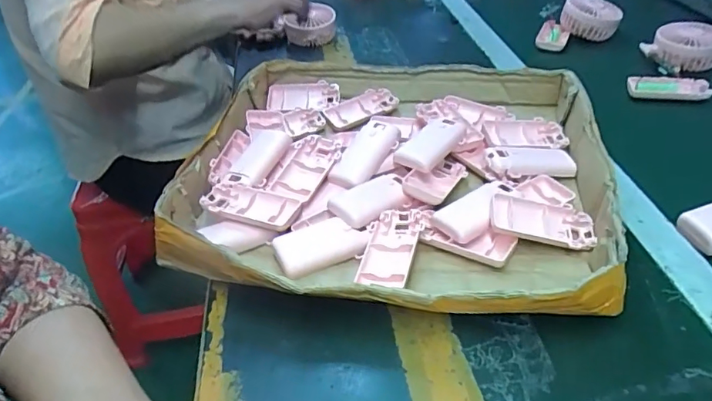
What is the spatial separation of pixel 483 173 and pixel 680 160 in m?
0.371

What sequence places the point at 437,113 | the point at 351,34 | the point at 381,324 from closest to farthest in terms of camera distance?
the point at 381,324 → the point at 437,113 → the point at 351,34

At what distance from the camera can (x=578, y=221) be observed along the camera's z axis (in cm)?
47.1

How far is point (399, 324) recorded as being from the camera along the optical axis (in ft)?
1.367

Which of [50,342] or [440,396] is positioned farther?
[440,396]

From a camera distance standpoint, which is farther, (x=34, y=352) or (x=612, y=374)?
(x=612, y=374)

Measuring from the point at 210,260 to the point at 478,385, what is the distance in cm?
23.3

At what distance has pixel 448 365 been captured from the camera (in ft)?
1.263

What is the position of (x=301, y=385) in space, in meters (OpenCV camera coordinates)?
(-0.041, 0.140, 0.383)

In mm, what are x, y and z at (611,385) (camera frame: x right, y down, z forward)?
(184, 133, 363)

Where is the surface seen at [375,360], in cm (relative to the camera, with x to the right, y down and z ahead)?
(1.5, 12.5, 39.7)

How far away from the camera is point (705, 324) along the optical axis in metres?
0.397

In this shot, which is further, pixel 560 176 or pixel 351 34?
pixel 351 34

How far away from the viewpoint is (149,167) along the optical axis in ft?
3.034

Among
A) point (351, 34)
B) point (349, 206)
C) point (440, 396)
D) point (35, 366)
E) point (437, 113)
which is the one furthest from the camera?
point (351, 34)

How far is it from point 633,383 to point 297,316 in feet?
0.855

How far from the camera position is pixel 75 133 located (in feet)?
2.923

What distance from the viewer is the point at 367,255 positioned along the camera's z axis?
0.454m

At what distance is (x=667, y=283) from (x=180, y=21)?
64.2cm

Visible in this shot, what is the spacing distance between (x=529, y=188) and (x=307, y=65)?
354 millimetres

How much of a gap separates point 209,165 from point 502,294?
0.331 meters

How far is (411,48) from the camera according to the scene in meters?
0.930

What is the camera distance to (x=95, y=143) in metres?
0.900
